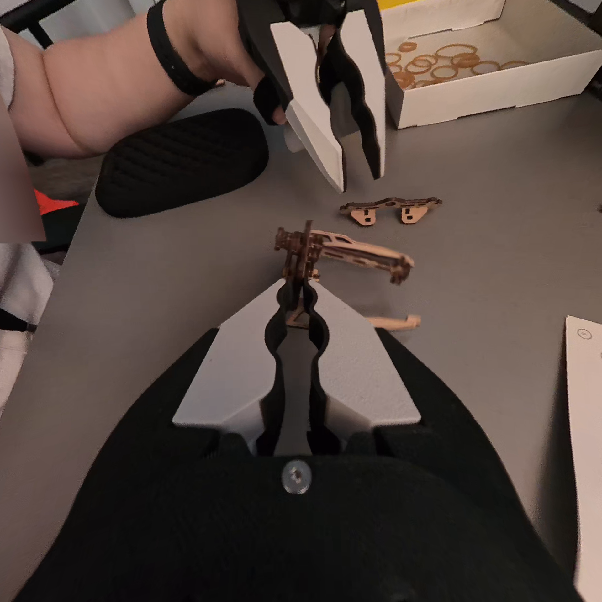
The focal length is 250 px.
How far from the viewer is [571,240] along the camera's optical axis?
0.175m

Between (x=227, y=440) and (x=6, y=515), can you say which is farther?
(x=6, y=515)

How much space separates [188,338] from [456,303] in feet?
0.618

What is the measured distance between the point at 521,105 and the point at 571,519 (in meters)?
0.324

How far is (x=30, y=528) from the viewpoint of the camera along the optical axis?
145 millimetres

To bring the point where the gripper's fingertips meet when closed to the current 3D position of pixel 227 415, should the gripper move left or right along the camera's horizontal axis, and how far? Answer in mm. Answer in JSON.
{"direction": "left", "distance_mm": 17}

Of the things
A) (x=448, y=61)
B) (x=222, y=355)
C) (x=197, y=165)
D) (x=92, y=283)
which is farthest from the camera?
(x=448, y=61)

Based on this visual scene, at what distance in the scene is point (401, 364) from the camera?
0.080 meters

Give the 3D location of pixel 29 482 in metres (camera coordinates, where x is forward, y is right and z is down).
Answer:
(0.156, -0.168, 0.112)

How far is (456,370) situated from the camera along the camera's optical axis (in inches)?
5.89

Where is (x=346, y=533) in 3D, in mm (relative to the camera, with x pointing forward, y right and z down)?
(43, 8, 40)

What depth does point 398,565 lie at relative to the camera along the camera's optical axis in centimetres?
4.0

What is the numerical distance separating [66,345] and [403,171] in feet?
1.038

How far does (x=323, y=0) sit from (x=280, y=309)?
20.2 cm

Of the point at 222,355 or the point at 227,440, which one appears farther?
the point at 222,355

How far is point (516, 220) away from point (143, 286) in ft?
0.980

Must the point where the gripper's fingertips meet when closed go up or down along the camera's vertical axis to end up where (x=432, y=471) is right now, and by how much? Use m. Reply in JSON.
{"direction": "down", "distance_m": 0.050}

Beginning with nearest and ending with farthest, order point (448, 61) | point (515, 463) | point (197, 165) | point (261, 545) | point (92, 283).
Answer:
point (261, 545) → point (515, 463) → point (92, 283) → point (197, 165) → point (448, 61)

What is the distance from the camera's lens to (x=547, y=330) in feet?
0.497

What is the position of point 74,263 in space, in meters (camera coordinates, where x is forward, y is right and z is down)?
(0.238, -0.213, -0.035)

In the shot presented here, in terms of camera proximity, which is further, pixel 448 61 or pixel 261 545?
pixel 448 61

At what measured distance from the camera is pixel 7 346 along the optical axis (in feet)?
0.641

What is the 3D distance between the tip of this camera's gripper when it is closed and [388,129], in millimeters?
213

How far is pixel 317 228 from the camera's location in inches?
8.41

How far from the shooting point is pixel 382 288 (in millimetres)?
180

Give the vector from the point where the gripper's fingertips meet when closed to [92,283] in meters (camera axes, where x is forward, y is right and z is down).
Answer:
(0.071, -0.183, -0.003)

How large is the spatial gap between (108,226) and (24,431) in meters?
0.183
